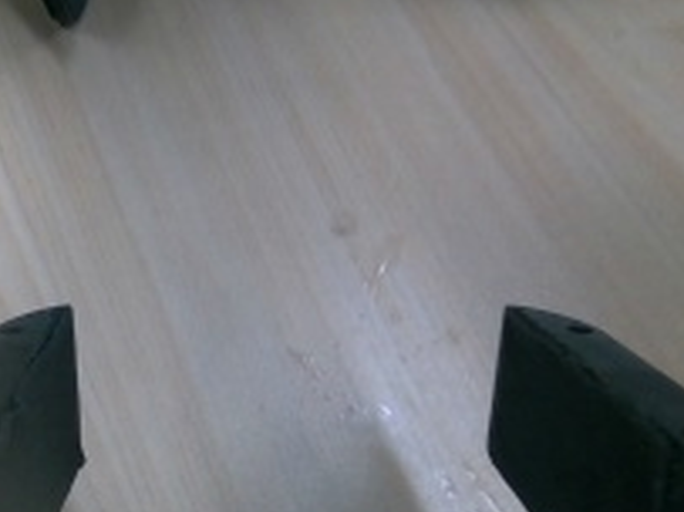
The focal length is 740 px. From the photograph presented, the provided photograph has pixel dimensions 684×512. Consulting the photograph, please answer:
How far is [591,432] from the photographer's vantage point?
83 mm

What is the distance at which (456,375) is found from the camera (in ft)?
0.49

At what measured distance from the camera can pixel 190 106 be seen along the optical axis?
6.70 inches

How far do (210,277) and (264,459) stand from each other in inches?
1.56

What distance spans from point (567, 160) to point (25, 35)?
131 mm

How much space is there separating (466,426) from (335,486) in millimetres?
28

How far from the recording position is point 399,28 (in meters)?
0.19

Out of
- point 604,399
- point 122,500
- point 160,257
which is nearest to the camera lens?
point 604,399

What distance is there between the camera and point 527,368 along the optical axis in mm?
97

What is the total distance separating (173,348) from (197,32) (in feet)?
0.27

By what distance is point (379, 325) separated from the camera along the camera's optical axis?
15.2 cm

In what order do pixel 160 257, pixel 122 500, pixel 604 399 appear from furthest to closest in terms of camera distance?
pixel 160 257 > pixel 122 500 > pixel 604 399

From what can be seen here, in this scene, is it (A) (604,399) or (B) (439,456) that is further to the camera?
(B) (439,456)

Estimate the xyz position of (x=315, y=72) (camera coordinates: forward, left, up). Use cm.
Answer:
(17.8, 0.7, 4.3)

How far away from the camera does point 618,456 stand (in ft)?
0.26

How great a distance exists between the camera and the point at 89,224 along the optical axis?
15.4cm

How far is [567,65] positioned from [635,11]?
0.03 metres

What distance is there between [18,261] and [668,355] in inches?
5.29

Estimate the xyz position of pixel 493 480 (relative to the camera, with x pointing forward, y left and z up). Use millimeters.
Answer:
(141, -28, -42)

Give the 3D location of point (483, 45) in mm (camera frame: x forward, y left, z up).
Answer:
(187, -33, 50)

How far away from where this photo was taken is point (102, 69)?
0.17m

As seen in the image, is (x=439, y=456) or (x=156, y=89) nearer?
(x=439, y=456)
